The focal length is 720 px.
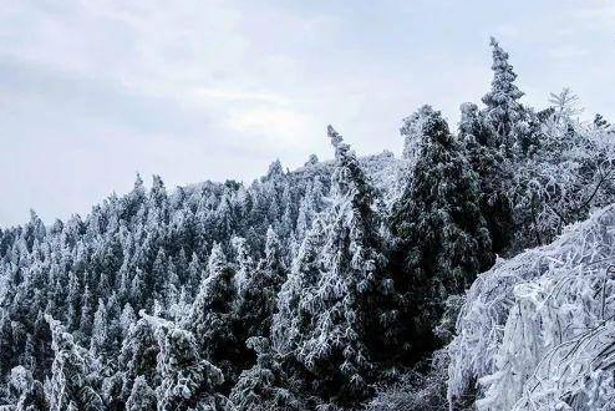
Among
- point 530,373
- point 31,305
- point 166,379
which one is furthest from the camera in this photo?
point 31,305

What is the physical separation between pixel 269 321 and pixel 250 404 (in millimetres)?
3187

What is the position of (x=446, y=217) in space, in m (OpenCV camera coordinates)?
(3.08, 0.29, 16.14)

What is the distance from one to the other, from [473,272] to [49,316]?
9.35 metres

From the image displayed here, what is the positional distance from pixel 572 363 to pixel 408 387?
10.8 meters

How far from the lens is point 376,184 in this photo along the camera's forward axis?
2013cm

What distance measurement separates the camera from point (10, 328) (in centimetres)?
5311

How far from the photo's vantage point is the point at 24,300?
6033cm

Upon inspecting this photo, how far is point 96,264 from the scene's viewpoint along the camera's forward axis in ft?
251

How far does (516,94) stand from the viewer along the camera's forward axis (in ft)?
70.8

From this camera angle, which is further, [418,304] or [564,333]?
[418,304]

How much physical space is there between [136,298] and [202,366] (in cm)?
5381

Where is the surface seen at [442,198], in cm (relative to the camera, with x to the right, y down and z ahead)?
(303, -13, 1638)

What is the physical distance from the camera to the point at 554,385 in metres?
3.73

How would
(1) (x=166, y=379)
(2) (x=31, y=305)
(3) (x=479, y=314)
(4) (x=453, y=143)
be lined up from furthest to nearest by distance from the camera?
1. (2) (x=31, y=305)
2. (4) (x=453, y=143)
3. (1) (x=166, y=379)
4. (3) (x=479, y=314)

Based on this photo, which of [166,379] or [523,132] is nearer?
[166,379]

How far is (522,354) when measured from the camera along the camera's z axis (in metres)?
4.73

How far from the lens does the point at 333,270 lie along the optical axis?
16.0 metres

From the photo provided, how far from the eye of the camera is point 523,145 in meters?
20.5

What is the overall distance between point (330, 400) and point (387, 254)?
11.5ft

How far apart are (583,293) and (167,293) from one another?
6293 centimetres

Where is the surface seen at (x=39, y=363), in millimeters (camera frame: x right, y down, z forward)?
(-20865, 12277, 54345)

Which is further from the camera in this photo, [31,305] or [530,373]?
[31,305]
